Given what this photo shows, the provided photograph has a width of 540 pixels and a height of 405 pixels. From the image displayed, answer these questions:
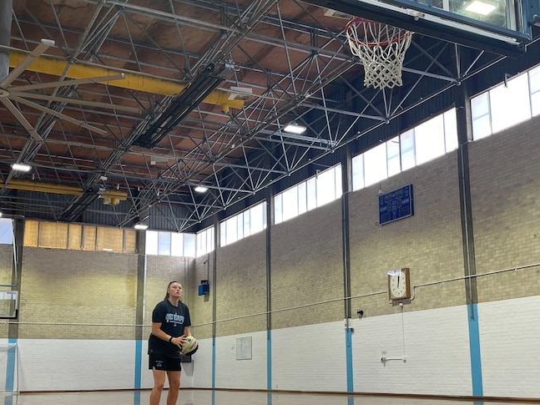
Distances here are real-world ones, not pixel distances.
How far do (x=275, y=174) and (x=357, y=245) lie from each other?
24.8 ft

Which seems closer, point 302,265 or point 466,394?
point 466,394

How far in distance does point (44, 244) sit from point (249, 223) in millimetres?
11009

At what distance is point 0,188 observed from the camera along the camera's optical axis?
107ft

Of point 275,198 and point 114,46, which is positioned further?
point 275,198

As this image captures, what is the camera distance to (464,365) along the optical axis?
1833cm

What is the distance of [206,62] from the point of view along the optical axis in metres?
18.3

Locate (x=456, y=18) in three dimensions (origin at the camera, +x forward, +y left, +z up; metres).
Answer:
(10.61, -2.96, 2.90)

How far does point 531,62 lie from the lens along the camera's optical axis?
57.1 ft

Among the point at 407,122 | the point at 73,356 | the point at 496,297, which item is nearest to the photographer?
the point at 496,297

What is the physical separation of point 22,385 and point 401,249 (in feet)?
68.3

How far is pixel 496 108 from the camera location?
60.9 feet

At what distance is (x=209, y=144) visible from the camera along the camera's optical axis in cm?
2569

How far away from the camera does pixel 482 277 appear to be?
59.7 ft

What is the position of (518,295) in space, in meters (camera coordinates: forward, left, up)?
(17.02, -6.30, -2.35)

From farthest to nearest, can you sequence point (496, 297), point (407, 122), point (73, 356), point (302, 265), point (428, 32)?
point (73, 356)
point (302, 265)
point (407, 122)
point (496, 297)
point (428, 32)

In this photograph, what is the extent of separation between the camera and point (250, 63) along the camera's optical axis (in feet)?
70.5

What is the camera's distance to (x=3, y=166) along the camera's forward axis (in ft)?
105

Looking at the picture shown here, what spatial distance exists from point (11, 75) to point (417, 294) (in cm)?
1320

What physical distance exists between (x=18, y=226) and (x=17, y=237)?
561 mm

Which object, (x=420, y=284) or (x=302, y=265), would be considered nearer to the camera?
(x=420, y=284)

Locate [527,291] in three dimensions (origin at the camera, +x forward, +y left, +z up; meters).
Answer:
(16.83, -6.44, -2.24)

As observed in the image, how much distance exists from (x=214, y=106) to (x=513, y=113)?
10986 millimetres
